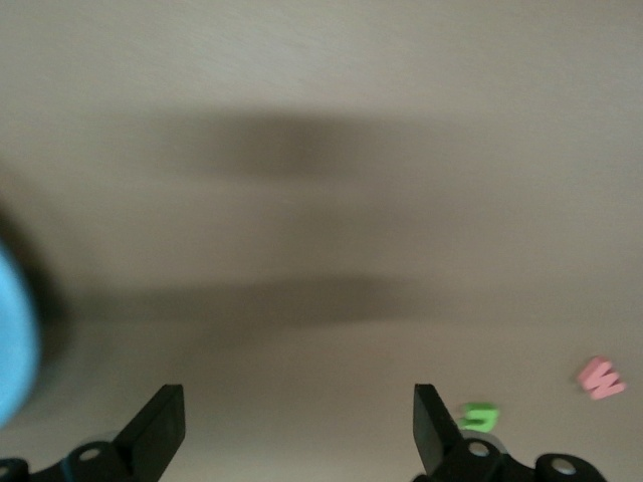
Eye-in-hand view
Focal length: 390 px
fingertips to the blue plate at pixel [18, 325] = left 15.7cm / up 1.4cm / forward 4.7cm
